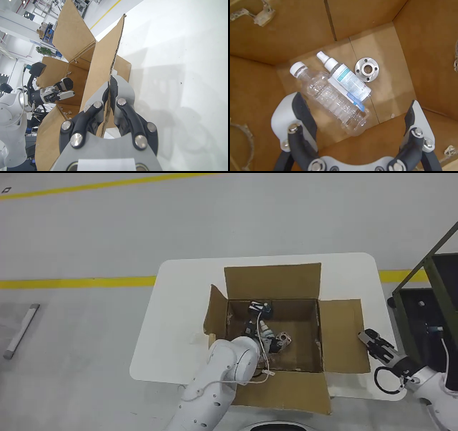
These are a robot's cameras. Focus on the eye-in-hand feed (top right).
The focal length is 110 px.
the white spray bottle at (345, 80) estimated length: 143 mm.
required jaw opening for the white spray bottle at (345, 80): 36 mm.
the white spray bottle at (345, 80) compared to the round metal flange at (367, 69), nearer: The white spray bottle.
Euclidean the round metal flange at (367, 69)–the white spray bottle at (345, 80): 64 mm.
